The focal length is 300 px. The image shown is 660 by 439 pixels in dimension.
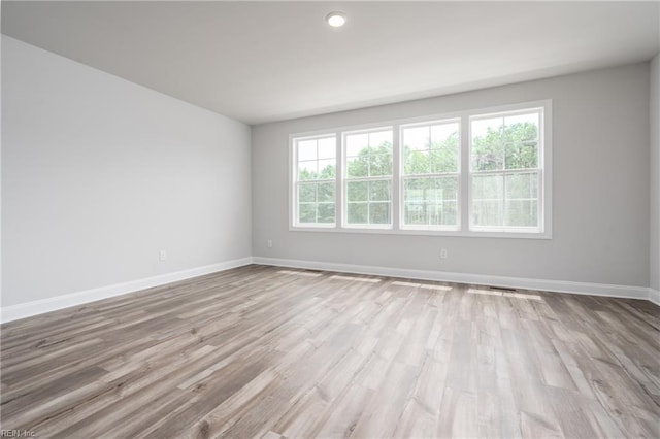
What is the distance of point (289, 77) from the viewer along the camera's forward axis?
3871mm

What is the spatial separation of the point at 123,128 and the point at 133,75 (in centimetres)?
67

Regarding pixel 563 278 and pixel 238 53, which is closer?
pixel 238 53

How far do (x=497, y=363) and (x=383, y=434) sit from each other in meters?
1.13

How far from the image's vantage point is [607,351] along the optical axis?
223cm

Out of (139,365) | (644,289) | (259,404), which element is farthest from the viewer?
(644,289)

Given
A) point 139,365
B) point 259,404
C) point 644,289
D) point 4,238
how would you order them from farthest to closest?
point 644,289 > point 4,238 > point 139,365 > point 259,404

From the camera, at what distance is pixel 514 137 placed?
13.7 ft

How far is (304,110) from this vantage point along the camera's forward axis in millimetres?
5195

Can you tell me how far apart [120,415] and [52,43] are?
3568 mm

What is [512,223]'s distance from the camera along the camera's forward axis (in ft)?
13.7

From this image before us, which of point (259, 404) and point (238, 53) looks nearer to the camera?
point (259, 404)

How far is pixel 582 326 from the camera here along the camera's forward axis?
2.73 meters

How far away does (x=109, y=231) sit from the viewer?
12.3 ft

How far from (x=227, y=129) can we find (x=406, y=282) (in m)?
4.13

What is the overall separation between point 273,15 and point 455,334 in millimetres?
3145

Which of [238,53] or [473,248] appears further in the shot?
[473,248]

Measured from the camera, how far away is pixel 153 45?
3080mm

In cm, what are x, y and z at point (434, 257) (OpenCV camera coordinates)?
(159, 57, 459)

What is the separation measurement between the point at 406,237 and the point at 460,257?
824mm

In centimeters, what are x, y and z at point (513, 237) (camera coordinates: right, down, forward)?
(248, 24, 410)

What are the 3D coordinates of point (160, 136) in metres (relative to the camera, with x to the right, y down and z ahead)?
(-2.46, -1.20, 4.38)

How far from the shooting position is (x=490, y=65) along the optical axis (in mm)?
3547
